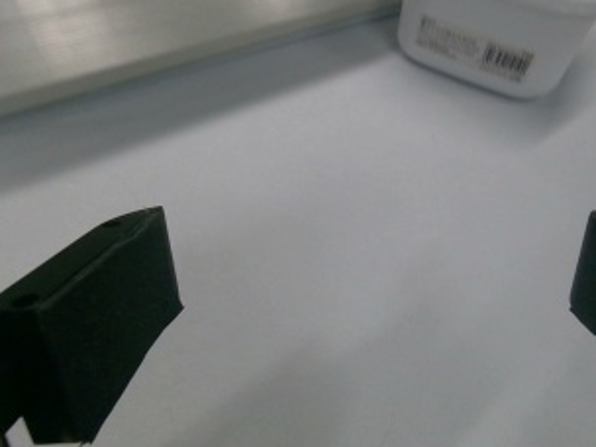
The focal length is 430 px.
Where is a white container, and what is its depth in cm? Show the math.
Location: (502, 44)
Endpoints: (402, 49), (577, 49)
Size in pixels = 577 - 402 = 175 px
Physical size ~ 9.9 cm
Depth = focal length * physical size / size in pixels = 430 * 9.9 / 175 = 24.3 cm
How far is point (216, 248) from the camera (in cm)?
16.5
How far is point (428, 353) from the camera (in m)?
0.148
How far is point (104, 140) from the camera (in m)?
0.195
